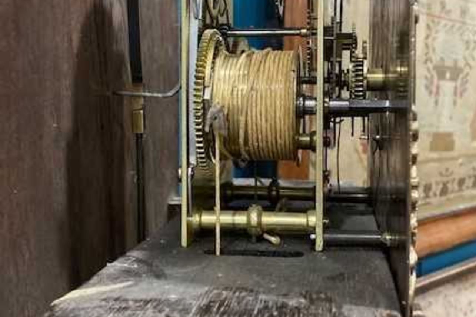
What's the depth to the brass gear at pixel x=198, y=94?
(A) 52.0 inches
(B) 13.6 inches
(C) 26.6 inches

B

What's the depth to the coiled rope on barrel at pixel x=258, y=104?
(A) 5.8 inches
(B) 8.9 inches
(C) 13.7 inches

C

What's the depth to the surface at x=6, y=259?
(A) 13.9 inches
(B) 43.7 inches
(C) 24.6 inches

A

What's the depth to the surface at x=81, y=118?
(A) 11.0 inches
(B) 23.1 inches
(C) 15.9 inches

C

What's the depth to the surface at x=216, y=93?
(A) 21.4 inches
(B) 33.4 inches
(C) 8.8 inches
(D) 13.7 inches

D

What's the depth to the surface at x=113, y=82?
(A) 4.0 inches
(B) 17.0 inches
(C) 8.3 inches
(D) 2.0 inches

B

